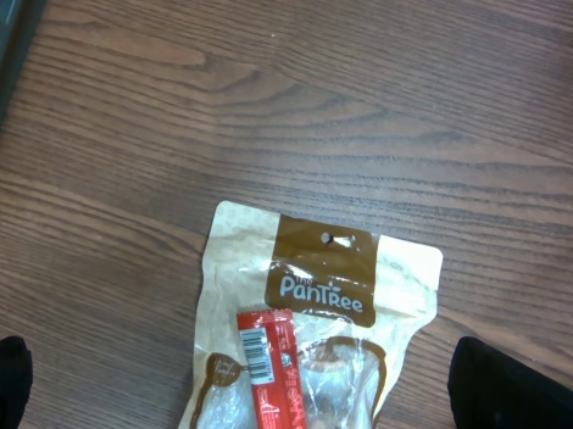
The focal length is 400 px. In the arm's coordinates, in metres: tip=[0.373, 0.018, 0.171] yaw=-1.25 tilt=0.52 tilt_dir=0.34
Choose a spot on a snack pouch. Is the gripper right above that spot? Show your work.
Snack pouch: at (352, 279)
Going straight down, the gripper lands at: (234, 289)
Offset right in the picture ≈ 0.077 m
Offset up in the picture ≈ 0.006 m
Picture right, in the arm's axes = (cos(yaw), sin(yaw)) = (cos(-1.25), sin(-1.25)) = (0.315, -0.949)
Picture up, in the arm's axes = (-sin(yaw), cos(yaw)) = (0.949, 0.315)
Move = offset right × picture right + offset up × picture up = 0.077 × (0.315, -0.949) + 0.006 × (0.949, 0.315) = (0.030, -0.071) m
Target = tip + move = (0.373, 0.018) + (0.030, -0.071) = (0.403, -0.053) m
Distance to move = √(0.030² + (-0.071)²) = 0.077 m
Lined up (within 0.02 m)? 0.077 ≥ 0.02, so no
